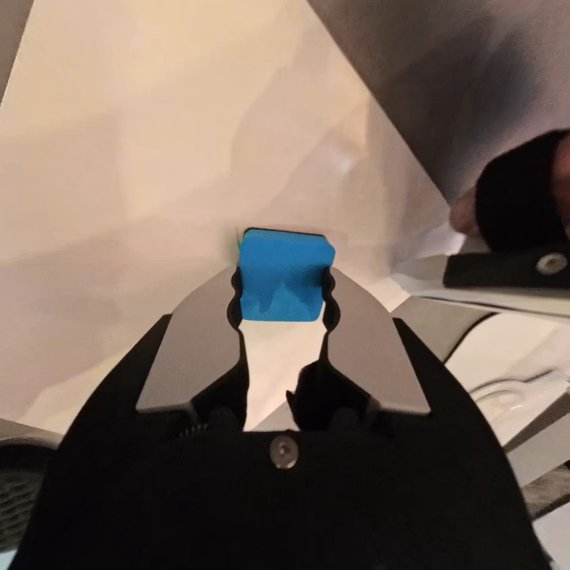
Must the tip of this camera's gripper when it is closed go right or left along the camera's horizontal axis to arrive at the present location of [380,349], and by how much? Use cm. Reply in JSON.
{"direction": "right", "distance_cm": 3.2}

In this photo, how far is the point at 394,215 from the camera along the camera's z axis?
0.144 metres

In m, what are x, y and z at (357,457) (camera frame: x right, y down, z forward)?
(0.015, 0.035, 0.049)

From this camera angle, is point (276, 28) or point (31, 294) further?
point (31, 294)

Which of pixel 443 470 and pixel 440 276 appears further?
pixel 440 276

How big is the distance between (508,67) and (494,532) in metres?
0.179

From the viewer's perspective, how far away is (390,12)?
100 millimetres

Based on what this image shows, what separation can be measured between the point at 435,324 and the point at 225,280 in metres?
0.172

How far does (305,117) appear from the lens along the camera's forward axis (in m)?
0.115

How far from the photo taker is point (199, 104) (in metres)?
0.107

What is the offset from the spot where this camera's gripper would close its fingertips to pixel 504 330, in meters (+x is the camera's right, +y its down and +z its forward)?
(0.186, 0.046, 0.057)

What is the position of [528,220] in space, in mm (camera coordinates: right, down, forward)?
(81, -22, 79)

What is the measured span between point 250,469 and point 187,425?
0.080 feet

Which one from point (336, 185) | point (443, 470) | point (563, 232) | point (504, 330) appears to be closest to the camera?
point (443, 470)

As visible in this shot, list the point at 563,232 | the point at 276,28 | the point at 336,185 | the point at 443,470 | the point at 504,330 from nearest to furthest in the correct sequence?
the point at 443,470
the point at 563,232
the point at 276,28
the point at 336,185
the point at 504,330

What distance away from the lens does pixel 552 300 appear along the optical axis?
0.074 meters

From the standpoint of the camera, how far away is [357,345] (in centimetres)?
8.0

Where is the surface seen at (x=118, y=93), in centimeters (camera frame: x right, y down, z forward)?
(-7.1, -8.2, 10.2)

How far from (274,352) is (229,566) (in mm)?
150

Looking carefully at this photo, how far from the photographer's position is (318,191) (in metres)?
0.132

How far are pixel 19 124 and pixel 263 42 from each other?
111 millimetres

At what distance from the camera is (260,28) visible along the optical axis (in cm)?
9.8

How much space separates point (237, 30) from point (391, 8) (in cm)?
6.5

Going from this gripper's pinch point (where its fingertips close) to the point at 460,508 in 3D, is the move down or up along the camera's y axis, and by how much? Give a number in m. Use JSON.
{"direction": "down", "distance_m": 0.048}

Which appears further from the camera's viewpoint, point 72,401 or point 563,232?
point 72,401

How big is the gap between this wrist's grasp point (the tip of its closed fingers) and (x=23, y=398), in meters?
0.216

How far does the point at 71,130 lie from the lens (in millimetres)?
106
